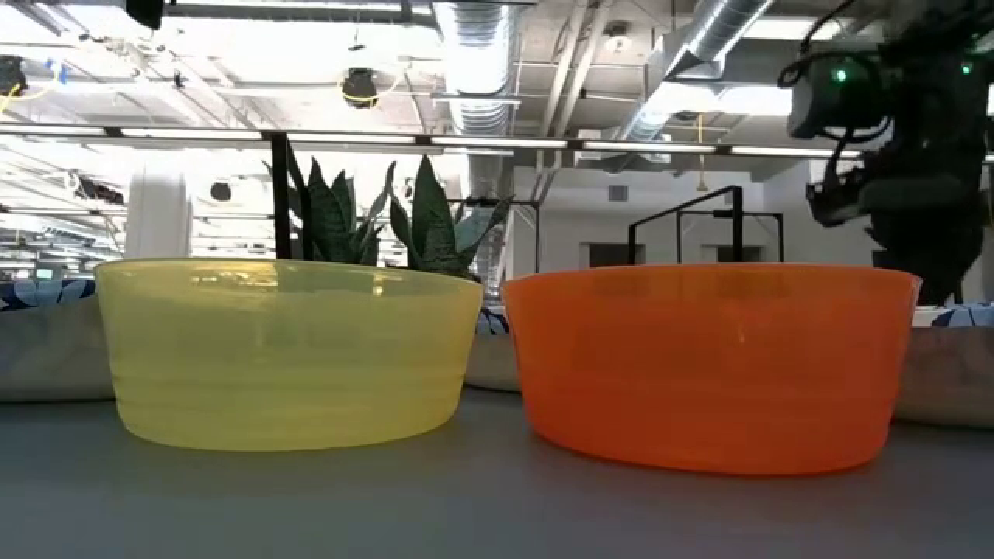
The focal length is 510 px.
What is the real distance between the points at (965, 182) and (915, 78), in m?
0.13
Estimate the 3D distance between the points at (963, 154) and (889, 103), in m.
0.06
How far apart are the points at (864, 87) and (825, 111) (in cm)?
2.8
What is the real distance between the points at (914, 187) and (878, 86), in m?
0.10
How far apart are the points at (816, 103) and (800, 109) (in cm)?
1.9
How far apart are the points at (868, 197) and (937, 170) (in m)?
0.08
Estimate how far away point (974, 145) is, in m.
0.37
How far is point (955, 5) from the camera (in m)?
0.37
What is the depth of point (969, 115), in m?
0.37
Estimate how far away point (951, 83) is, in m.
0.38
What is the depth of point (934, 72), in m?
0.39
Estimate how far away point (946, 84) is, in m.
0.38
